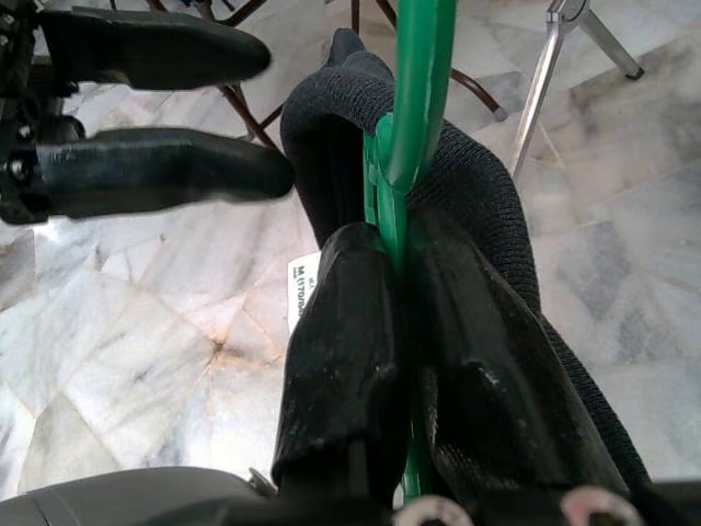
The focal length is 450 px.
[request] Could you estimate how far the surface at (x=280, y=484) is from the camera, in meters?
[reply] It's roughly 0.067 meters from the lens.
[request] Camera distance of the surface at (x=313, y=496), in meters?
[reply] 0.064 meters or so.
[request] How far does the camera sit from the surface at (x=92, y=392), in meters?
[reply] Somewhere near 1.196 meters.
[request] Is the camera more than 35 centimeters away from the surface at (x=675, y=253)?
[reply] yes
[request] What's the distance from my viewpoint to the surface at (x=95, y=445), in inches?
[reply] 42.5 inches from the camera.
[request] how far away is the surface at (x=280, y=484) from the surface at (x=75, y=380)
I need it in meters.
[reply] 1.453 meters
